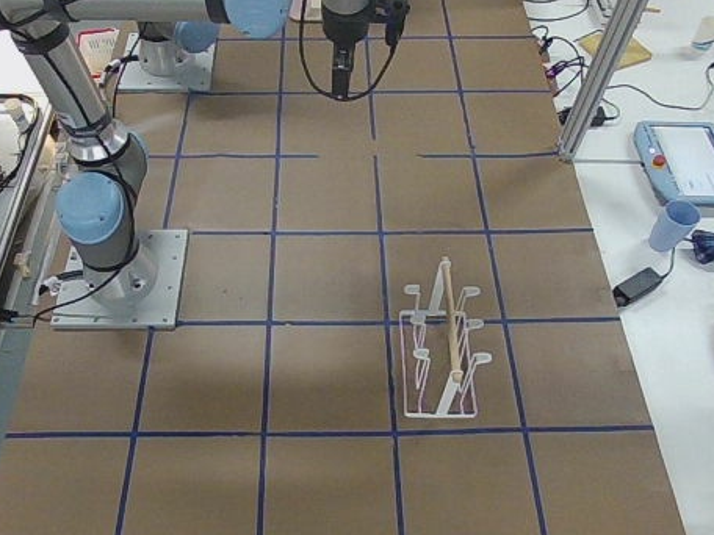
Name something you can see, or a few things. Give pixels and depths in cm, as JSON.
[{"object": "blue plaid folded umbrella", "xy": [713, 249], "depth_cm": 132.4}, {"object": "blue cup on desk", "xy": [677, 219], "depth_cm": 130.3}, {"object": "white wire cup rack", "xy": [439, 368], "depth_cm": 111.2}, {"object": "aluminium frame post", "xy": [628, 16], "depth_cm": 109.9}, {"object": "black power adapter", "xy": [647, 277], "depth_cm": 130.0}]
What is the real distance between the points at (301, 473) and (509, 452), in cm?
37.6
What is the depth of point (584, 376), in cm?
111.3
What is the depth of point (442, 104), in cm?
150.9
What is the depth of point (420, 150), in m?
1.425
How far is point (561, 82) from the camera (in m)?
1.649
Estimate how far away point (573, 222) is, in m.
1.302
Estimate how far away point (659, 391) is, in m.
1.184
